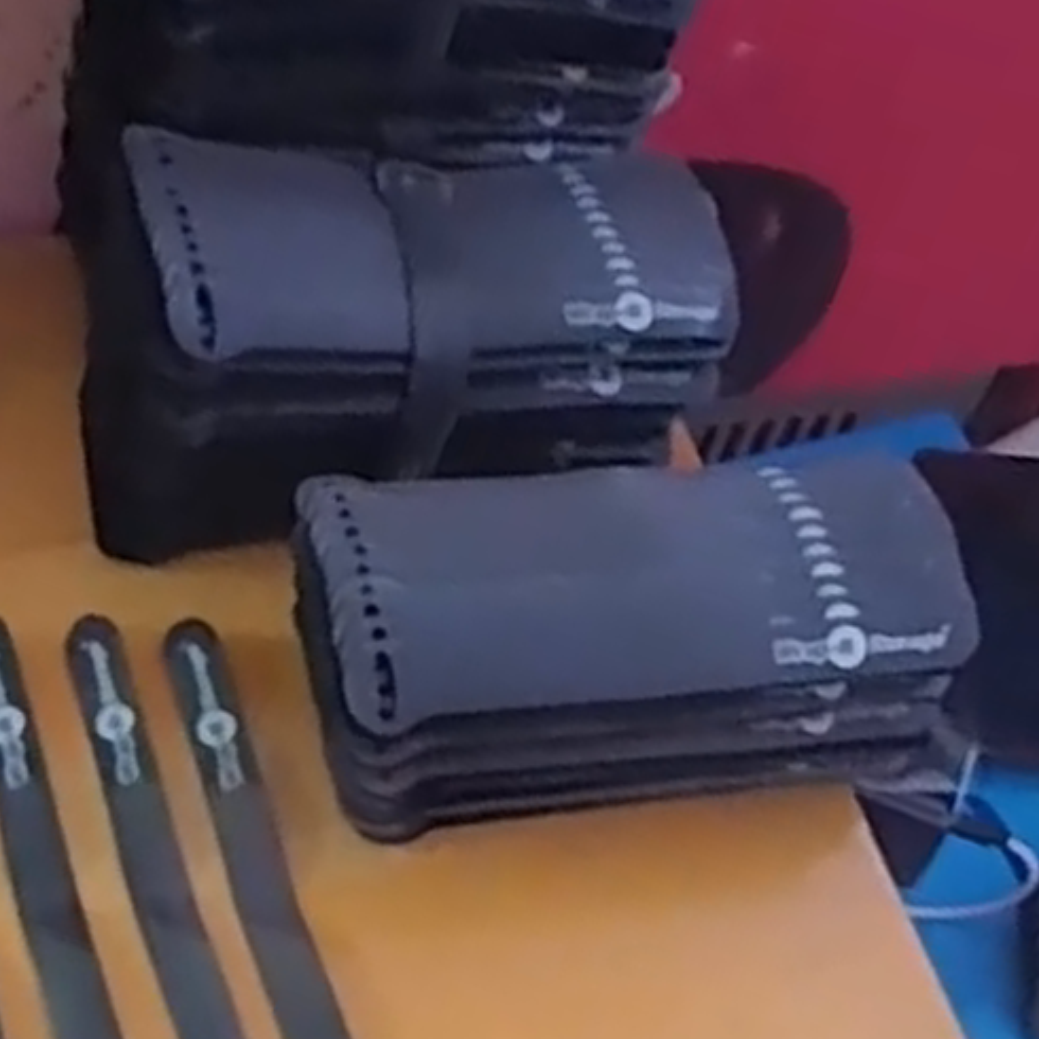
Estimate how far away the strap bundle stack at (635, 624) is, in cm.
51.2
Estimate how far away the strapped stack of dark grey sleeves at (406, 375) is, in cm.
55.2
